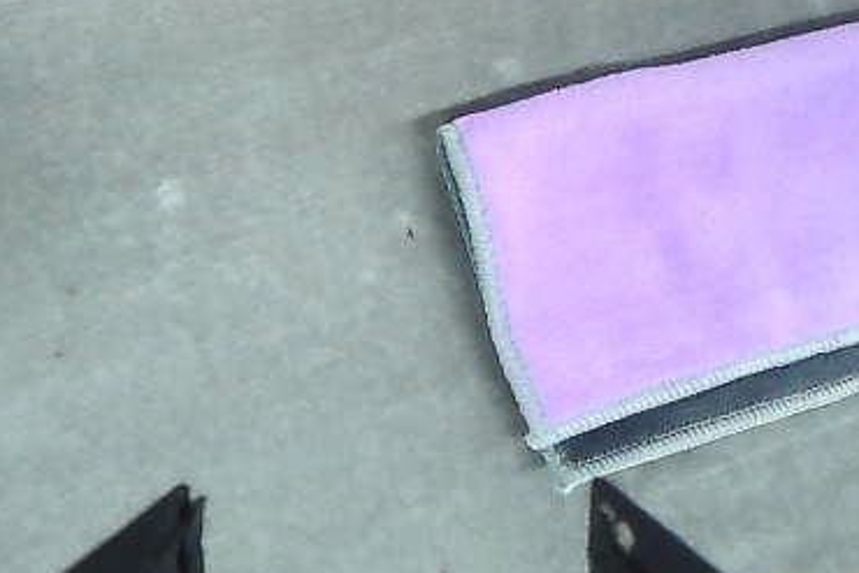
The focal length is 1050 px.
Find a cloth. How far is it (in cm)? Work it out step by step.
Position in the image: (829, 198)
Opposite edges: (730, 51), (831, 399)
Size in the image = sqrt((831 - 730)^2 + (399 - 51)^2) = 362 px
Physical size ≈ 13.0 cm
Depth = focal length * physical size / size in the image = 1050 * 13.0 / 362 = 37.7 cm
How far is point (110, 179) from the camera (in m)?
0.340
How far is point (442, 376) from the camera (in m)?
0.356
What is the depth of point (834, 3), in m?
0.409
